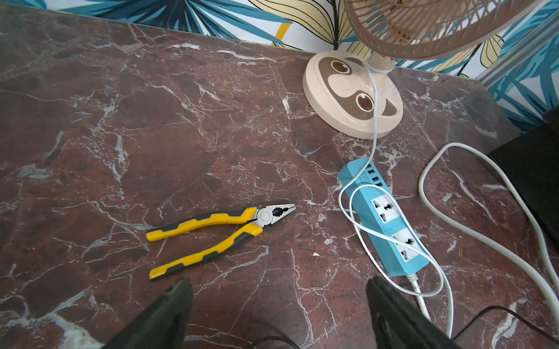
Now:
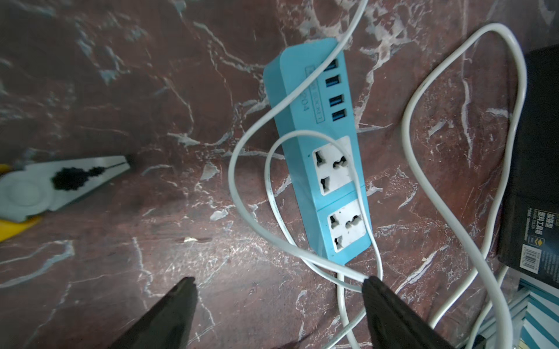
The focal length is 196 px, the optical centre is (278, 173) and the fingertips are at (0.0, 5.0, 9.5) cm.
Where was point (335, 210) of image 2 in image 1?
[394, 233]
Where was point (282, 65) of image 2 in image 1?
[348, 167]
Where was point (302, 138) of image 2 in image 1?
[365, 189]
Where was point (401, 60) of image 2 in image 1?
[404, 164]
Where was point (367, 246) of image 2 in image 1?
[426, 262]
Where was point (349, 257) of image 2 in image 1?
[417, 268]
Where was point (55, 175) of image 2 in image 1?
[273, 210]
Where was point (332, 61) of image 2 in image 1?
[368, 164]
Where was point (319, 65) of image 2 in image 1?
[363, 166]
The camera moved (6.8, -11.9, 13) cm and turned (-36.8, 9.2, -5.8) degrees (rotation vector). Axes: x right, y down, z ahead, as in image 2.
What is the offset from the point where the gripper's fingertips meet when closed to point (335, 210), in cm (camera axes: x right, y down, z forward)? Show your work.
Match in image 1: (394, 233)
Lens distortion: small
Corrected for the turn = (394, 233) rotated by (36.8, -9.2, 5.8) degrees = (355, 112)
Shift in y = 112 − 210 = -98 px
Pixels from centre = 112 − 173 = -61 px
Depth = (focal length × move down − pixels from centre × move ahead) / shift = (196 × (-11.9) − (-61) × 13) / (-98) = (-2332.4 − (-793)) / (-98) = -1539.4 / (-98) = 15.7 cm
Right of the camera ≈ 4.5 cm
Down from the camera ≈ 2.8 cm
Offset = (right, down, depth) − fingertips = (4.5, 2.8, 15.7) − (0.0, 5.0, 9.5) = (4.5, -2.2, 6.2) cm
Is that point where the fingertips would close? no
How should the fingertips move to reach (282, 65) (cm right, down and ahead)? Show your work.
Match in image 1: (348, 167)
Lens distortion: small
Corrected for the turn = (348, 167) rotated by (36.8, -9.2, 5.8) degrees = (334, 29)
Shift in x = 334 − 282 = 52 px
Pixels from centre = 334 − 278 = 56 px
Depth = (focal length × move right − pixels from centre × move ahead) / shift = (196 × 6.8 − 56 × 13) / 52 = (1332.8 − 728) / 52 = 604.8 / 52 = 11.6 cm
Right of the camera ≈ 0.2 cm
Down from the camera ≈ -6.0 cm
Offset = (right, down, depth) − fingertips = (0.2, -6.0, 11.6) − (0.0, 5.0, 9.5) = (0.2, -11.0, 2.1) cm
Is that point where the fingertips would close? no
